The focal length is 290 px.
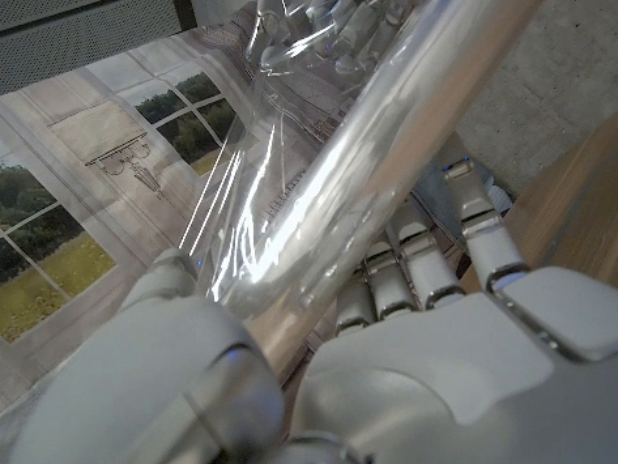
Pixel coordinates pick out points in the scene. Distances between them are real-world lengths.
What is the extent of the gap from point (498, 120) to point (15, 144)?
37.56 inches

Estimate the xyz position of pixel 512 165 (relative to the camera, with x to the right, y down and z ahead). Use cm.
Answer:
(51.3, -15.4, 67.3)

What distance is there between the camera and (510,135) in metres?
0.642

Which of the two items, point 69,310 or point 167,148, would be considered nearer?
point 69,310

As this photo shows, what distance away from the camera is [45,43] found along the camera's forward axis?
3.954ft

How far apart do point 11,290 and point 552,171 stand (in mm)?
952

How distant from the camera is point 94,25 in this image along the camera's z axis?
1.260 m

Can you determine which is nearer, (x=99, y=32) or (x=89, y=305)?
(x=89, y=305)

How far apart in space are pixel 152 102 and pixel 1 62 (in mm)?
948

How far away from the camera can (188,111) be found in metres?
0.647

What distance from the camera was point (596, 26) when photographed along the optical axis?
452mm

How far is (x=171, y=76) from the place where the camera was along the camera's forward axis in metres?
0.683

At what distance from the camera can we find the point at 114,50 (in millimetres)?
1348

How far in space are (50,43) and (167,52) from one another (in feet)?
2.645

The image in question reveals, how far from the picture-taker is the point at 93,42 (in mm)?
1288

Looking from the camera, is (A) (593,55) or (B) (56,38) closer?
(A) (593,55)

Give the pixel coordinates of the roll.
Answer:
(366, 143)

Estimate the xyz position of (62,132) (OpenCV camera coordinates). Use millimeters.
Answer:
(-428, -160, 580)
